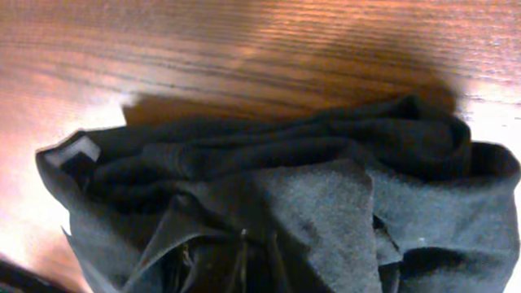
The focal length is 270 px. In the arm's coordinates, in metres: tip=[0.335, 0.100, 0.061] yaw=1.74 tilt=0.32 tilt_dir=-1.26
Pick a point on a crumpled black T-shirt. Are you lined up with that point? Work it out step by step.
Crumpled black T-shirt: at (326, 187)
Spot straight below the gripper: (295, 153)
Offset right in the picture ≈ 0.021 m
Offset up in the picture ≈ 0.019 m (measured parallel to the ground, though from here the point appears below the landing spot)
Picture right, in the arm's axes = (cos(yaw), sin(yaw)) = (cos(1.74), sin(1.74)) = (-0.168, 0.986)
Picture up, in the arm's axes = (-sin(yaw), cos(yaw)) = (-0.986, -0.168)
Move = offset right × picture right + offset up × picture up = 0.021 × (-0.168, 0.986) + 0.019 × (-0.986, -0.168) = (-0.022, 0.018) m
New position = tip + move = (0.335, 0.100) + (-0.022, 0.018) = (0.313, 0.118) m
Distance to move = √((-0.022)² + 0.018²) = 0.028 m
Lined up (within 0.02 m)? 0.028 ≥ 0.02, so no
